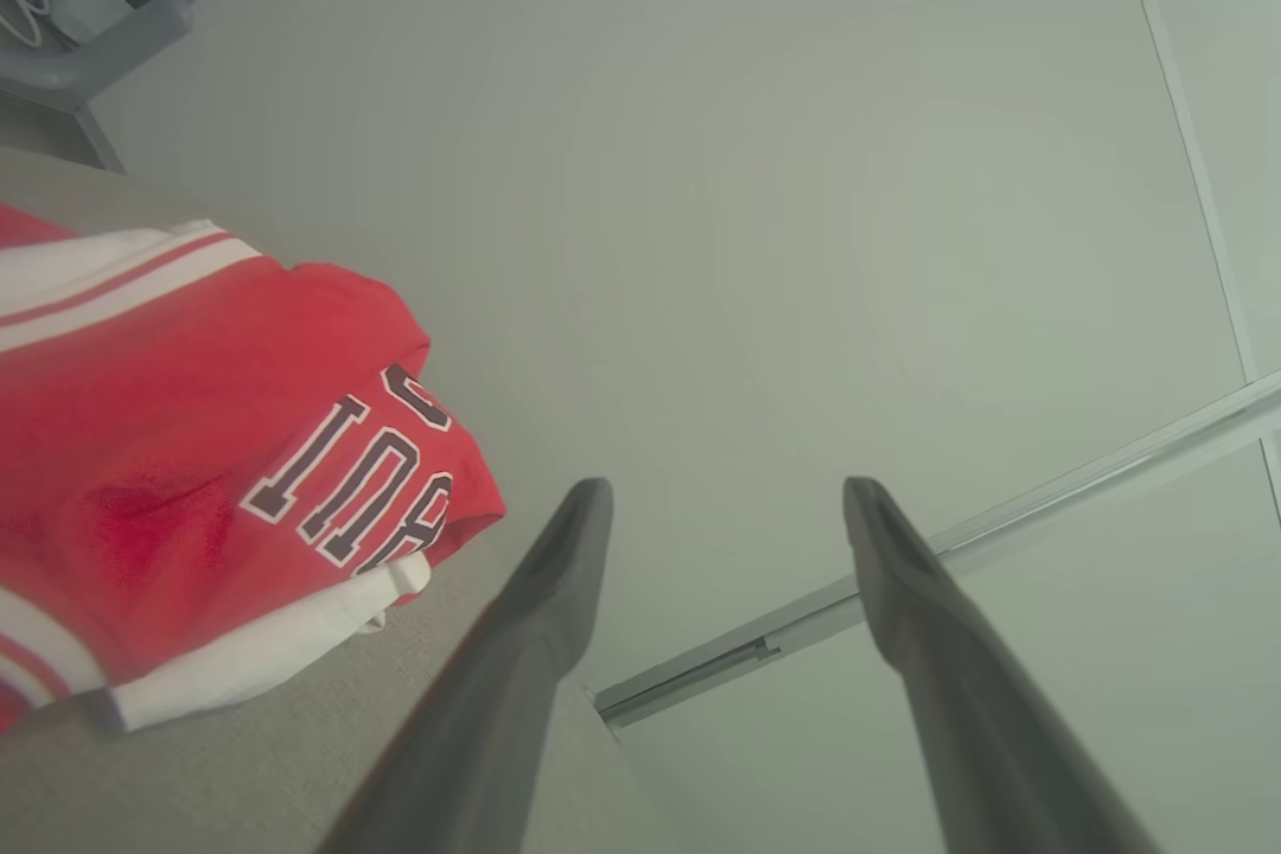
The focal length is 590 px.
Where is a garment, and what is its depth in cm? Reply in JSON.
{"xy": [157, 476], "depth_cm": 16.0}
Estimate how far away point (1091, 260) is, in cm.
71.2
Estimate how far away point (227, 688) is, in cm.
19.0
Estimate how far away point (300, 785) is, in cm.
21.4
